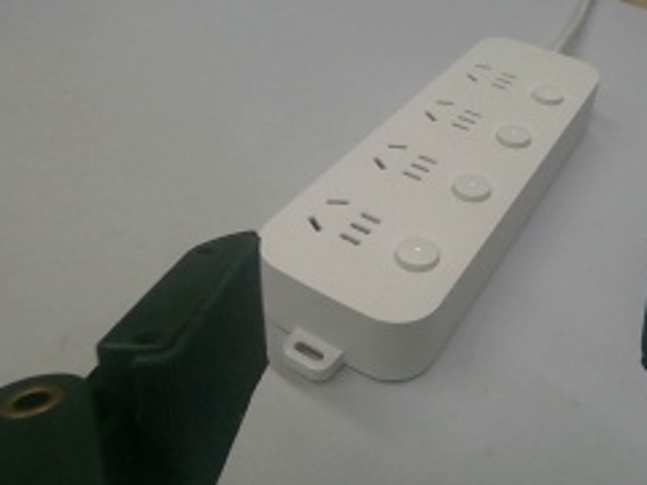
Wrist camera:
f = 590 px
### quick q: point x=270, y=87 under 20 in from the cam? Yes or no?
Yes

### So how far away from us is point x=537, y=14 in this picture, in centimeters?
39.9 cm from the camera.

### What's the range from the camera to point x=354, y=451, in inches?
That's 7.0 in.

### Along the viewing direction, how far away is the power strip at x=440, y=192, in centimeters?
It's roughly 21.3 cm from the lens.

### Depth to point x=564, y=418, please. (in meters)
0.182 m, roughly.

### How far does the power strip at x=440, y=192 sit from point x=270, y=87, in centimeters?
15.0 cm or so.

